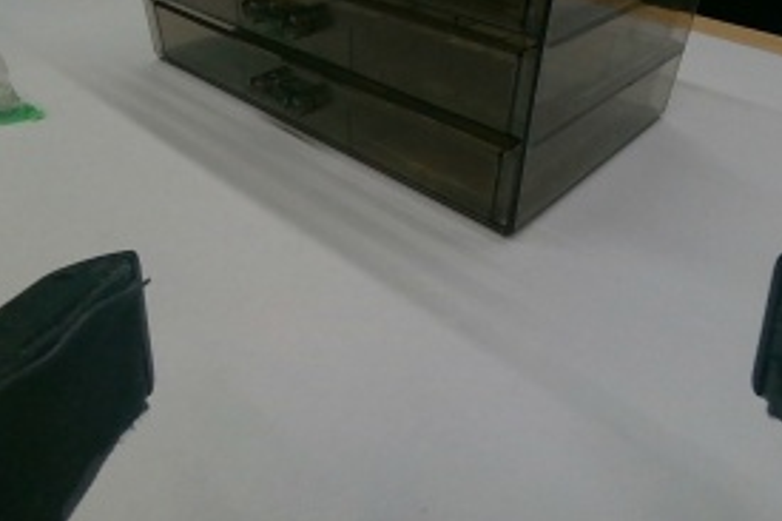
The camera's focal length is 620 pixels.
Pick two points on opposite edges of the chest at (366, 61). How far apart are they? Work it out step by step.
Real size ≈ 25.1 cm
Edges: (169, 61), (678, 61)
Size in the image = 678 - 169 = 509 px
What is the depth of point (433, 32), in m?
0.20
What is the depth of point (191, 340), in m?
0.18
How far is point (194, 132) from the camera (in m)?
0.28
